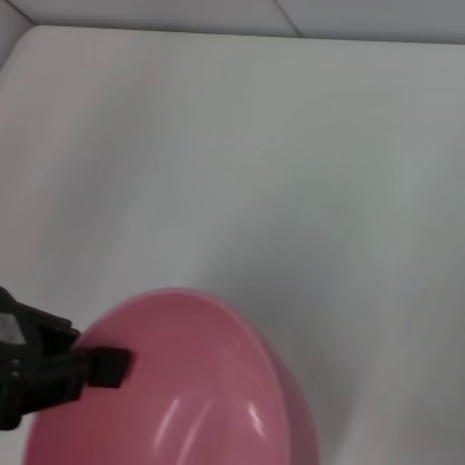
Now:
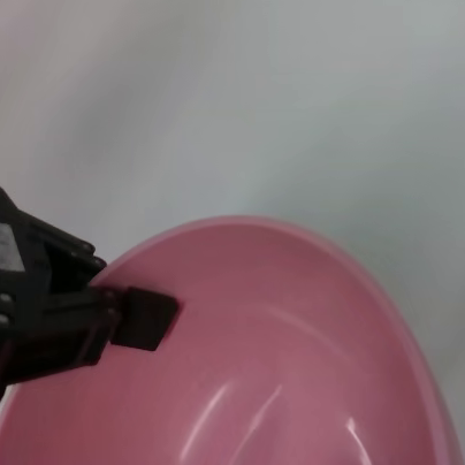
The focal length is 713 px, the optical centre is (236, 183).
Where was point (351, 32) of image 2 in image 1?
[300, 81]
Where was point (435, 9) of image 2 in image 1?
[367, 54]
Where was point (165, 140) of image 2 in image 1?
[154, 192]
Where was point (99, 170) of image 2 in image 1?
[102, 223]
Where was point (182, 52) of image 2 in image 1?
[161, 112]
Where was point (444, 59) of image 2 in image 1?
[378, 97]
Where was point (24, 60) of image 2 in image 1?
[30, 132]
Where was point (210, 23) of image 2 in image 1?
[182, 85]
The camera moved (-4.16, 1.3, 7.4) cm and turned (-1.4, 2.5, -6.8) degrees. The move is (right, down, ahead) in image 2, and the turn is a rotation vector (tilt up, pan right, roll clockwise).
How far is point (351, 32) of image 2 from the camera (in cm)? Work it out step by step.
In image 1: (300, 81)
Lens distortion: small
Corrected for the turn = (300, 81) rotated by (1.4, -2.5, 6.8) degrees = (282, 70)
Shift in x = 282 - 351 = -69 px
Pixels from centre = 282 - 236 = 46 px
Depth = (focal length · move right - pixels from centre · move ahead) / shift = (713 · (-4.16) - 46 · 7.4) / (-69) = (-2966.08 - 340.4) / (-69) = -3306.48 / (-69) = 47.9 cm
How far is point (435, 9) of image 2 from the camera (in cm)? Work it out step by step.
In image 1: (367, 54)
Lens distortion: small
Corrected for the turn = (367, 54) rotated by (1.4, -2.5, 6.8) degrees = (351, 52)
Shift in x = 351 - 435 = -84 px
Pixels from centre = 351 - 236 = 115 px
Depth = (focal length · move right - pixels from centre · move ahead) / shift = (713 · (-4.16) - 115 · 7.4) / (-84) = (-2966.08 - 851) / (-84) = -3817.08 / (-84) = 45.4 cm
